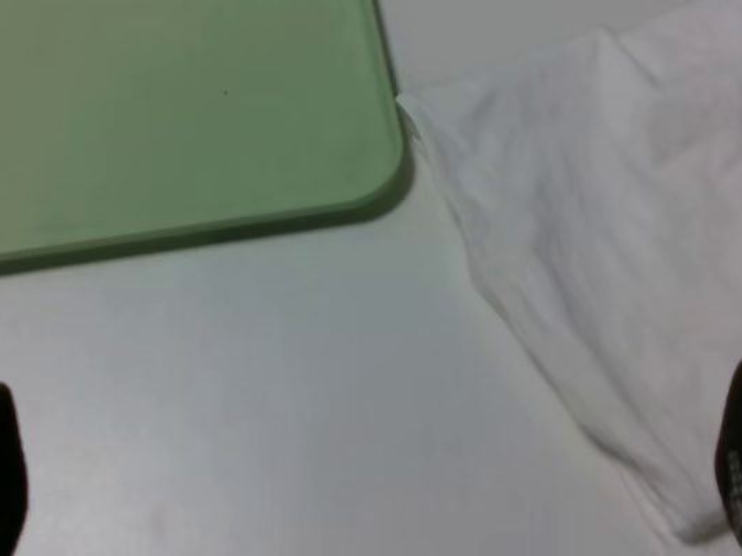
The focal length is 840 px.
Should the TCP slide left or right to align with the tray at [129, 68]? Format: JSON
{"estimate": "left"}
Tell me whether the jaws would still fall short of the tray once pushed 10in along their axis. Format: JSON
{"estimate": true}
